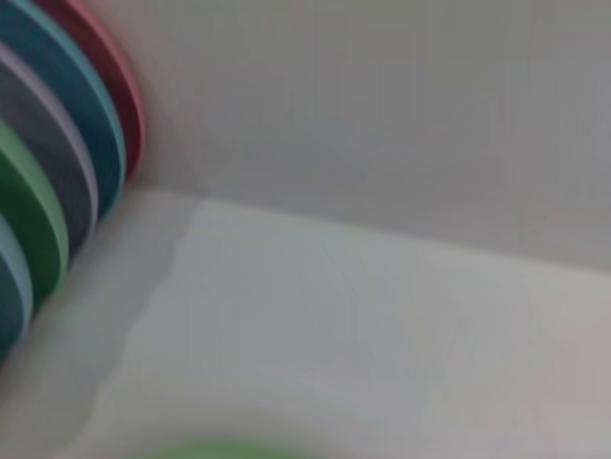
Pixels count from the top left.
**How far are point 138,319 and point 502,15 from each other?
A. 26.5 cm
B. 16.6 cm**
A.

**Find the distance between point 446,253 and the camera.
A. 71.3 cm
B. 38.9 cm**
B.

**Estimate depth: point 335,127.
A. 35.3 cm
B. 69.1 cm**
A.

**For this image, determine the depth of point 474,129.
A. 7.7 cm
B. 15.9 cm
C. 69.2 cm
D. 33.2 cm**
D.

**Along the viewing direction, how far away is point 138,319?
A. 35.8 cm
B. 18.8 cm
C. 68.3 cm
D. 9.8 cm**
A.

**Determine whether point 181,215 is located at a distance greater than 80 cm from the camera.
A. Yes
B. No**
B.

